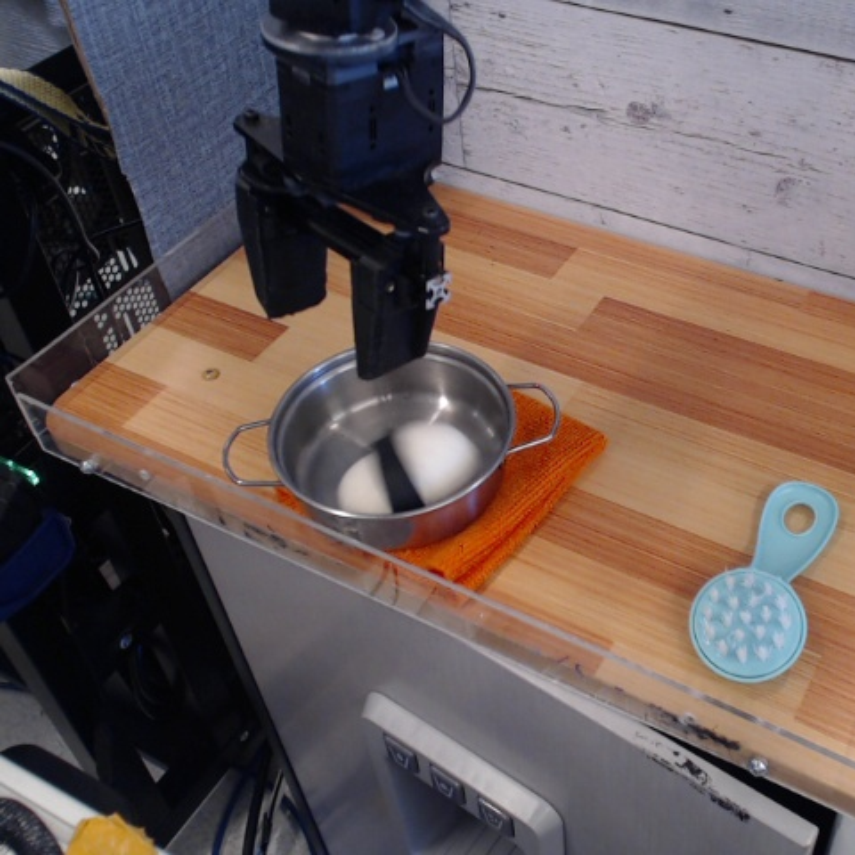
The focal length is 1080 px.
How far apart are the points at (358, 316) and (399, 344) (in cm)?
2.3
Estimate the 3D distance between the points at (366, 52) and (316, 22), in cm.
1.6
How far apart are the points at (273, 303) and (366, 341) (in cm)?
5.9
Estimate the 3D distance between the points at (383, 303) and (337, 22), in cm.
8.3
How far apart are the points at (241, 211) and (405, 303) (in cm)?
7.5
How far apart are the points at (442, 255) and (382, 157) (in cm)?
3.6
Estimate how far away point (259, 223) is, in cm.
37.1
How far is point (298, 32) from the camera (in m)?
0.31
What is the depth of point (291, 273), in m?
0.39
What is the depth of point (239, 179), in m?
0.37
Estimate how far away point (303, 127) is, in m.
0.33
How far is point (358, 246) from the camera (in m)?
0.35
